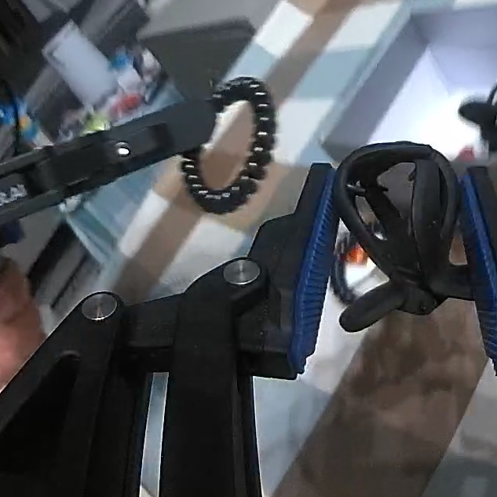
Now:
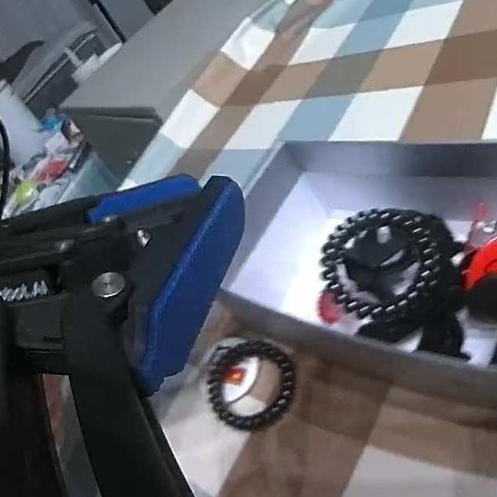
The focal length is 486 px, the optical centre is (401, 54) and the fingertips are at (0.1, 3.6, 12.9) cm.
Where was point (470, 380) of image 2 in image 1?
out of view
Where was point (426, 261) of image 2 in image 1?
out of view
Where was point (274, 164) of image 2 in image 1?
[396, 41]
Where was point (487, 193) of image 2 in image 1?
out of view
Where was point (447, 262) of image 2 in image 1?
out of view
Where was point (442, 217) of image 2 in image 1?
out of view
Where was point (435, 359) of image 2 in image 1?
out of view
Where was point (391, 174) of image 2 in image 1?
out of view
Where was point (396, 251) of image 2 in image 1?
out of view
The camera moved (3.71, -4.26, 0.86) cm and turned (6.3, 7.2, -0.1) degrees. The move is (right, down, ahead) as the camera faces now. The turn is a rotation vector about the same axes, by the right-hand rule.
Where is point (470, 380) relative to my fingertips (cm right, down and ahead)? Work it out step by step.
In image 1: out of view, so can't triangulate
Depth ≈ 12.9 cm
Right of the camera ≈ 2.2 cm
Down from the camera ≈ 10.5 cm
Offset = (right, down, depth) - fingertips = (2.2, 10.5, 12.9) - (0.1, 3.6, 12.9) = (2.1, 6.9, 0.0) cm
If I closed now, would that point be between the fingertips? no
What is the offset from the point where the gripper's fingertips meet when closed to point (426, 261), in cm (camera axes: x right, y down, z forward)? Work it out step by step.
In image 1: out of view, so can't triangulate
Depth ≈ 19.4 cm
Right of the camera ≈ 1.1 cm
Down from the camera ≈ 8.8 cm
Offset = (right, down, depth) - fingertips = (1.1, 8.8, 19.4) - (0.1, 3.6, 12.9) = (1.0, 5.2, 6.5) cm
If I closed now, would that point be between the fingertips? no
